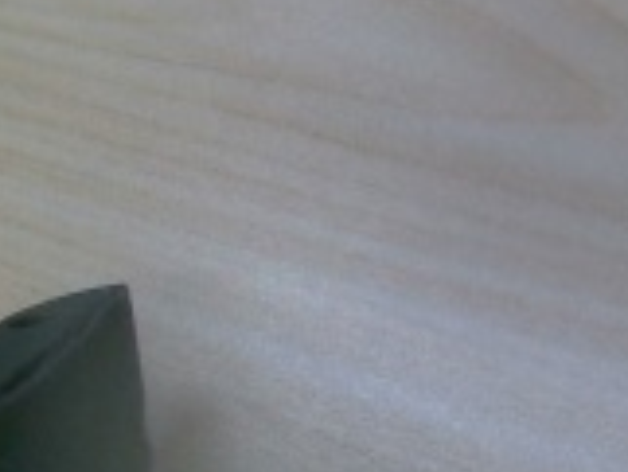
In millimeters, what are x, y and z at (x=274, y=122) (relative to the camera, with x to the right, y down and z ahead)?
(-5, -16, 125)

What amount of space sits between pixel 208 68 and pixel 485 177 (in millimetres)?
47

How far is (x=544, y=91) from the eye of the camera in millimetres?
118

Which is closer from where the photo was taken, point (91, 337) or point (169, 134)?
point (91, 337)

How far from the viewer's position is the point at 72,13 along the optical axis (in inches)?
5.66

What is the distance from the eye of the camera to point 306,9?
0.14 m

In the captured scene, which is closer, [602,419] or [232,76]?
[602,419]

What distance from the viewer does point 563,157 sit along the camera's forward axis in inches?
4.43

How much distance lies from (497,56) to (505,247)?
3.0 cm

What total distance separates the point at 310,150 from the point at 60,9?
2.01 inches

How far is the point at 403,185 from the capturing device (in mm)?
116

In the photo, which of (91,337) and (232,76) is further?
(232,76)

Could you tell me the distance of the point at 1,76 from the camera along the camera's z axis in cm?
14.1

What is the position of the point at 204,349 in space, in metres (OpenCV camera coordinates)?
(-0.013, 0.015, 0.114)

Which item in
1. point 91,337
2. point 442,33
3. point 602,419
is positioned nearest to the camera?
point 91,337

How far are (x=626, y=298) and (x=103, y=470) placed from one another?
0.07 metres

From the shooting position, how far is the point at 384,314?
111mm

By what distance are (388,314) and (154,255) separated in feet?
0.11

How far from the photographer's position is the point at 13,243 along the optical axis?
12.6cm

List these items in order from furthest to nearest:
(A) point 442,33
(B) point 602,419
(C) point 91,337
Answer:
(A) point 442,33 > (B) point 602,419 > (C) point 91,337

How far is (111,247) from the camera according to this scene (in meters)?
0.12

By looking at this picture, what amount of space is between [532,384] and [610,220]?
2.4cm

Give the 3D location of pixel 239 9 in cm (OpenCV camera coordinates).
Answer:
(-1.1, -3.5, 13.8)
